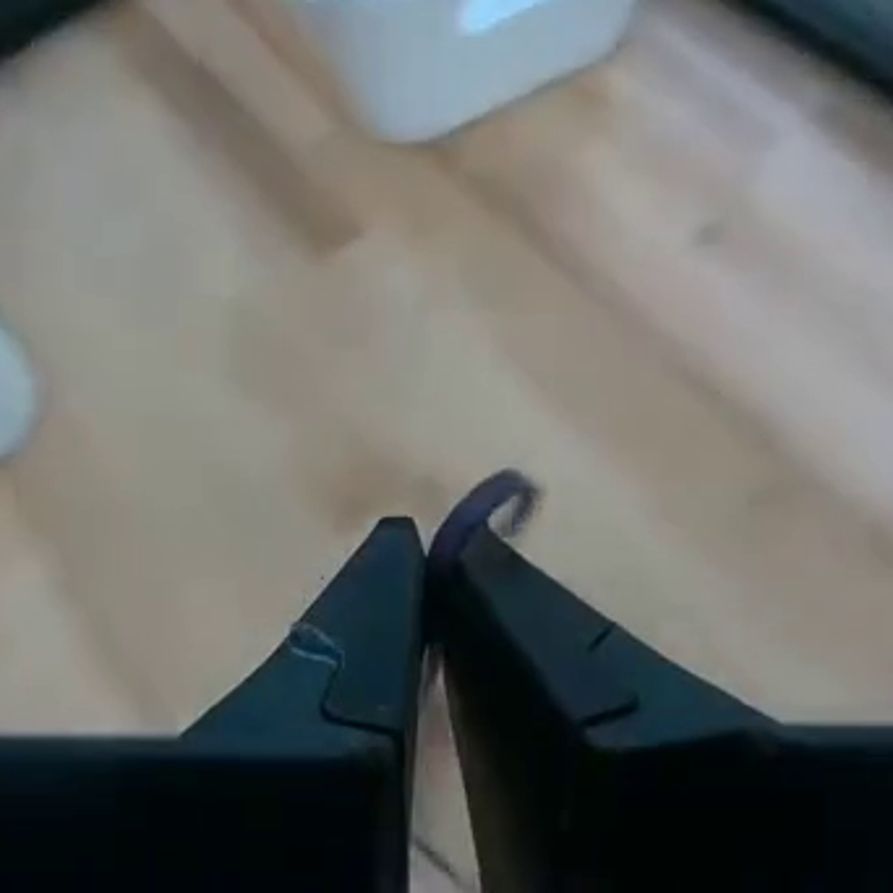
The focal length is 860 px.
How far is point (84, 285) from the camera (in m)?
0.348
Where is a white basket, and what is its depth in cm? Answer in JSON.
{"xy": [445, 45], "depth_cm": 30.9}
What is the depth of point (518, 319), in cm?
31.3
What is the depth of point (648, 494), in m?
0.279
